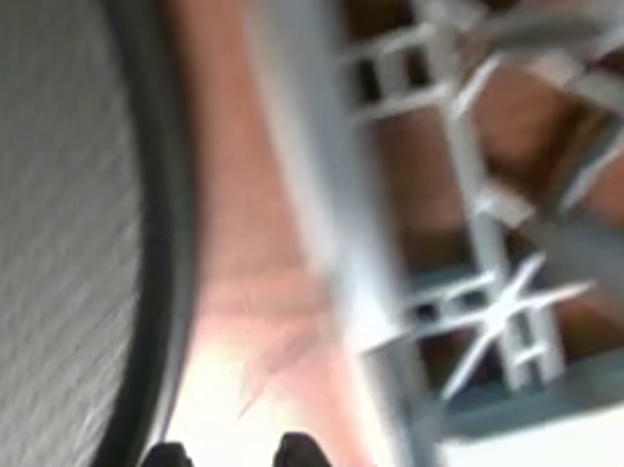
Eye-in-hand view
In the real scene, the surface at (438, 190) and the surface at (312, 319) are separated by 0.051 m, point to point.
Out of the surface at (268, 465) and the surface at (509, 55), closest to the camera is the surface at (509, 55).
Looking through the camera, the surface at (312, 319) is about 0.254 m away.
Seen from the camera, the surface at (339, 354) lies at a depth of 0.257 m.
